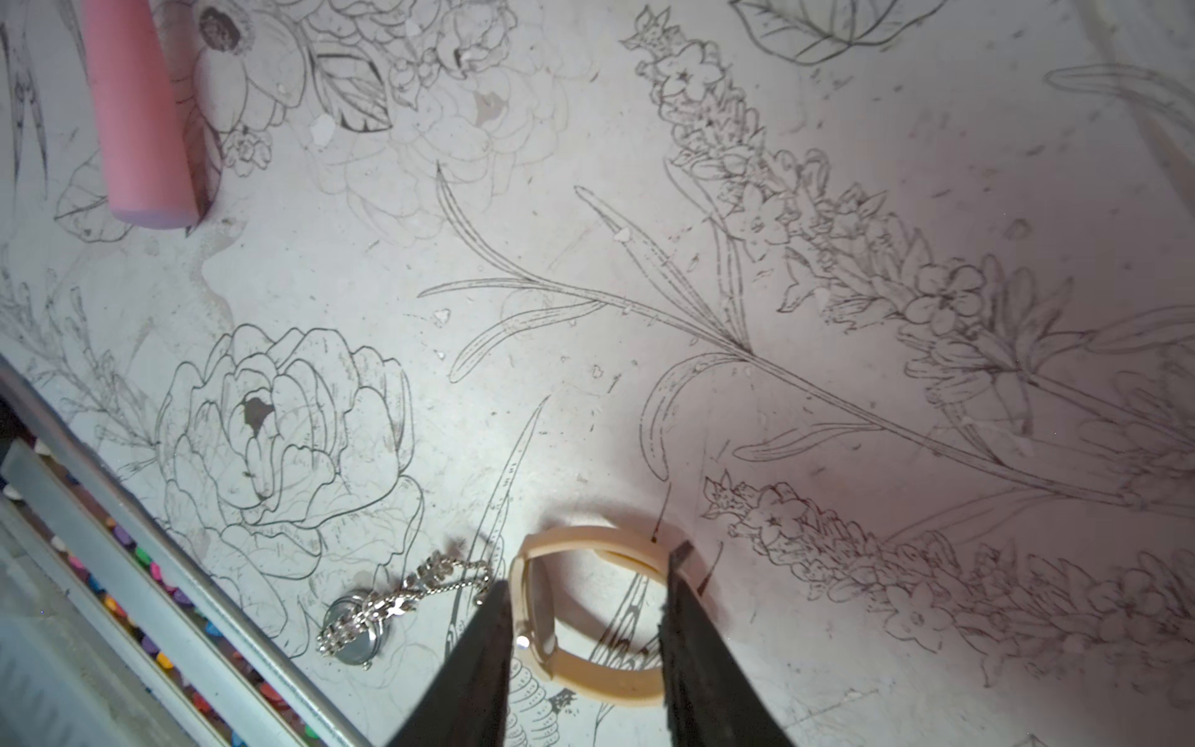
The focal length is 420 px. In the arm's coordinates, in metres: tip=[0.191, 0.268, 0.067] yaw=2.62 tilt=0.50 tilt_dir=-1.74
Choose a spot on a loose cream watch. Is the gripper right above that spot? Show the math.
Loose cream watch: pixel (539, 614)
Spot straight below the gripper: (613, 532)
Offset right in the picture ~ -0.026 m
Offset up in the picture ~ -0.030 m
Picture right, in the arm's axes = (cos(yaw), sin(yaw)) = (cos(2.62), sin(2.62)) = (-0.867, 0.498)
Picture up, in the arm's axes = (-sin(yaw), cos(yaw)) = (-0.498, -0.867)
Move = offset right * picture right + offset up * picture up = -0.026 * (-0.867, 0.498) + (-0.030) * (-0.498, -0.867) = (0.037, 0.013) m
Target = tip + move = (0.191, 0.268) + (0.037, 0.013) = (0.228, 0.281) m
Distance to move = sqrt(0.037**2 + 0.013**2) = 0.039 m
Lined up (within 0.02 m)? 0.039 >= 0.02, so no
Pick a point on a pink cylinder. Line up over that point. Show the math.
Pink cylinder: pixel (139, 111)
Spot straight below the gripper: (613, 532)
Offset right in the picture ~ -0.183 m
Offset up in the picture ~ 0.140 m
Picture right, in the arm's axes = (cos(yaw), sin(yaw)) = (cos(2.62), sin(2.62)) = (-0.867, 0.498)
Picture up, in the arm's axes = (-sin(yaw), cos(yaw)) = (-0.498, -0.867)
Move = offset right * picture right + offset up * picture up = -0.183 * (-0.867, 0.498) + 0.140 * (-0.498, -0.867) = (0.089, -0.213) m
Target = tip + move = (0.191, 0.268) + (0.089, -0.213) = (0.280, 0.055) m
Distance to move = sqrt(0.089**2 + (-0.213)**2) = 0.231 m
Lined up already (within 0.02 m)? 0.231 >= 0.02, so no
